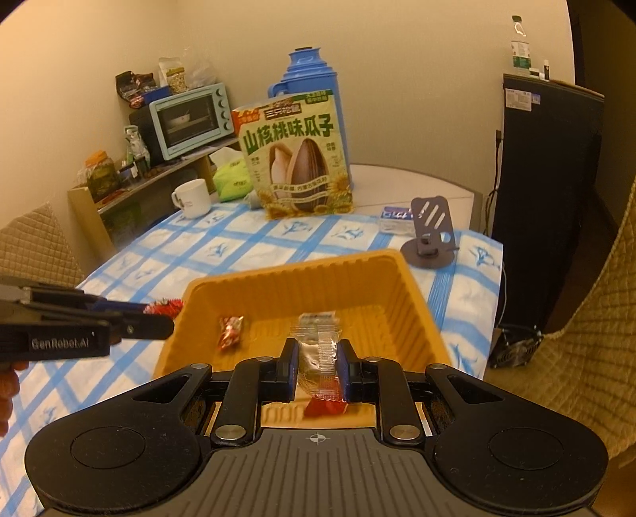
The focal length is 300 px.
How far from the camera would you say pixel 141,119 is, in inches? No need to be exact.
43 inches
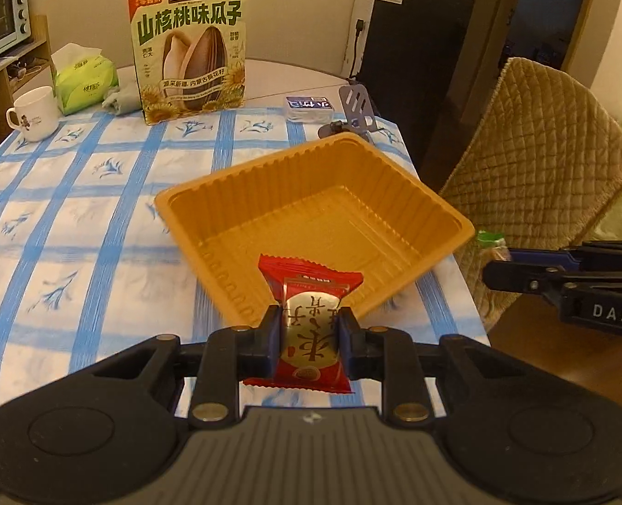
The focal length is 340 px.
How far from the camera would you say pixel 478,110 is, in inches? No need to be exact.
99 inches
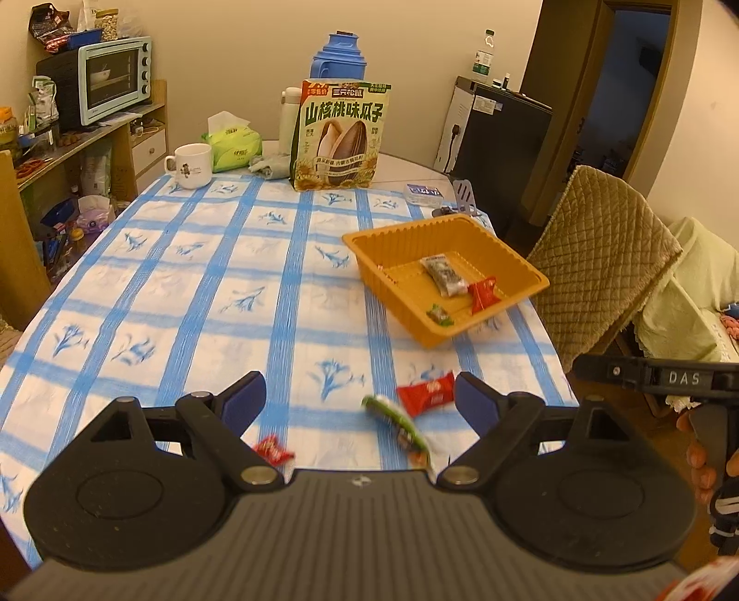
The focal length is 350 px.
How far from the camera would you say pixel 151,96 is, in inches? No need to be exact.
45 inches
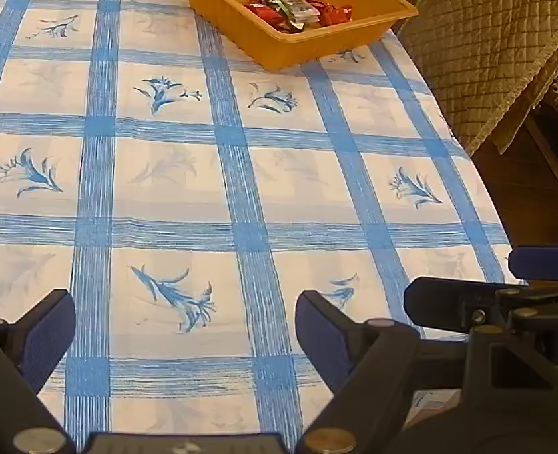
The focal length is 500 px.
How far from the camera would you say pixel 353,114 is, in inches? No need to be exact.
21 inches
